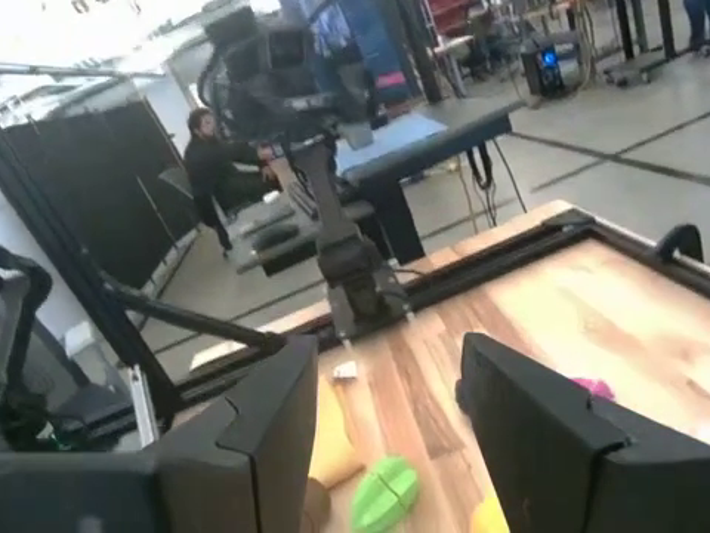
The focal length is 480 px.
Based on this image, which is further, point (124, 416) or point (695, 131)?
point (695, 131)

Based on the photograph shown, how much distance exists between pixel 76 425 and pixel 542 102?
5273 mm

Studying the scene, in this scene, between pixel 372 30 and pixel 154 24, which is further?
pixel 154 24

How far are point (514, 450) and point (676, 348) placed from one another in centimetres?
52.4

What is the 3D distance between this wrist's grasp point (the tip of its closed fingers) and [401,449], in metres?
0.46

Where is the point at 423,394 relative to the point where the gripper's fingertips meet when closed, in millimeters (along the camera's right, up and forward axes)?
(76, -138, 483)

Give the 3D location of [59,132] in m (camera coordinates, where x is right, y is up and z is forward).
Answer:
(-2.368, 1.073, 3.792)

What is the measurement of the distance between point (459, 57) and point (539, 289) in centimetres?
533.7

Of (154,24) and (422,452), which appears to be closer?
(422,452)

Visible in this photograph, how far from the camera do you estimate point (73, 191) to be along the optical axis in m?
3.75

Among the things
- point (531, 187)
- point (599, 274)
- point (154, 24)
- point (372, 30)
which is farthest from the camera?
point (154, 24)

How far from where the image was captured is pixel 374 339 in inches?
29.24

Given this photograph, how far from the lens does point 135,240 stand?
13.668 ft

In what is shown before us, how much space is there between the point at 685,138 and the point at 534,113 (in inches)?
75.65

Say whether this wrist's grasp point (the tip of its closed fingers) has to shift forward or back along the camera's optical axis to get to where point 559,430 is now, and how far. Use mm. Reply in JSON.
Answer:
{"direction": "back", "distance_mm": 42}

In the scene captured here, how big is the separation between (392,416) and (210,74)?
44.4 cm

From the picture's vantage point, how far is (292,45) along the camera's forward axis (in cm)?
49.7

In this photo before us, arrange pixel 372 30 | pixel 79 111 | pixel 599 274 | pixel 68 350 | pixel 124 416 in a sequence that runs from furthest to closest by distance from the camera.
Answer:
pixel 79 111 > pixel 68 350 > pixel 372 30 > pixel 124 416 > pixel 599 274

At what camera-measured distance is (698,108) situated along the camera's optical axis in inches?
130.39

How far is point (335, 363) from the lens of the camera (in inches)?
28.56

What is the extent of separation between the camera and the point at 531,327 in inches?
24.58

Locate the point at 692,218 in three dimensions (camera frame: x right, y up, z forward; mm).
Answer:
(1575, 224, 2261)

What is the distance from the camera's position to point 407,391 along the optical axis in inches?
23.86

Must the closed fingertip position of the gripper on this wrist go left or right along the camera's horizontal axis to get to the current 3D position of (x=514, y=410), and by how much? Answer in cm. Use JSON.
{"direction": "right", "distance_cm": 1.8}

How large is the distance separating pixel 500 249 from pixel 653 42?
4995 mm

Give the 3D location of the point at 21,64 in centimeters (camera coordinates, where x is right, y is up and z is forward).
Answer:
(-268.8, 162.6, 379.7)

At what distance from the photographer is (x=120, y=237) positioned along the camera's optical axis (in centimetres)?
402.3
